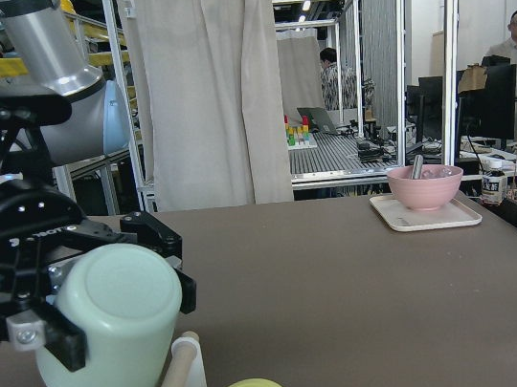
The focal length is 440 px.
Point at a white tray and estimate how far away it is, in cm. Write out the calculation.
Position in the image: (452, 215)
Endpoints: (379, 212), (482, 218)
Apparent size = sqrt((482 - 379)^2 + (218 - 212)^2) = 103 px
Physical size: about 25.5 cm
Distance = focal length * physical size / apparent size = 440 * 25.5 / 103 = 108.9 cm
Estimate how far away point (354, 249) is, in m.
0.94
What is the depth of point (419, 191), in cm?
112.4
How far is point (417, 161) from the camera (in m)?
1.24
